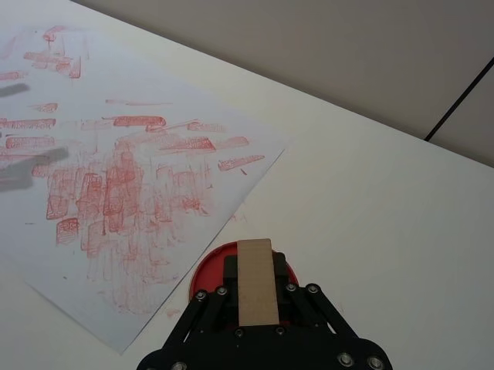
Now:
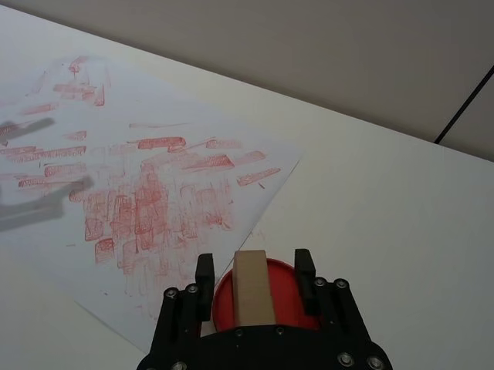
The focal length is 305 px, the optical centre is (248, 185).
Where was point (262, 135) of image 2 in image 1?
[247, 120]
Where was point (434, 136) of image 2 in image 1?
[424, 132]
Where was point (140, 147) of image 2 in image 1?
[115, 124]
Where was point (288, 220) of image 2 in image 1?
[270, 208]
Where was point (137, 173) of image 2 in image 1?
[110, 150]
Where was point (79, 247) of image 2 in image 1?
[38, 226]
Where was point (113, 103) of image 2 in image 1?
[89, 76]
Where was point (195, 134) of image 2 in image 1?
[177, 114]
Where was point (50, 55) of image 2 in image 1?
[23, 21]
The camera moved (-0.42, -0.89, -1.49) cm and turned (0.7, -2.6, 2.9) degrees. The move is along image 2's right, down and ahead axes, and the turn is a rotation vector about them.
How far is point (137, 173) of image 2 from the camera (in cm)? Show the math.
Same point in image 1: (110, 150)
Lens distortion: small
Without the rotation = (110, 150) rotated by (-0.7, 2.6, -2.9) degrees = (125, 161)
Parallax in x = 125 - 137 = -12 px
Pixels from centre = 125 - 248 = -123 px
Depth = (focal length * move right - pixels from centre * move ahead) / parallax = (305 * (-0.42) - (-123) * (-1.49)) / (-12) = (-128.1 - 183.27) / (-12) = -311.37 / (-12) = 25.9 cm
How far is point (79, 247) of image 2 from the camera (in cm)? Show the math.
Same point in image 1: (38, 226)
Lens distortion: small
Without the rotation = (38, 226) rotated by (-0.7, 2.6, -2.9) degrees = (60, 238)
Parallax in x = 60 - 79 = -19 px
Pixels from centre = 60 - 248 = -188 px
Depth = (focal length * move right - pixels from centre * move ahead) / parallax = (305 * (-0.42) - (-188) * (-1.49)) / (-19) = (-128.1 - 280.12) / (-19) = -408.22 / (-19) = 21.5 cm
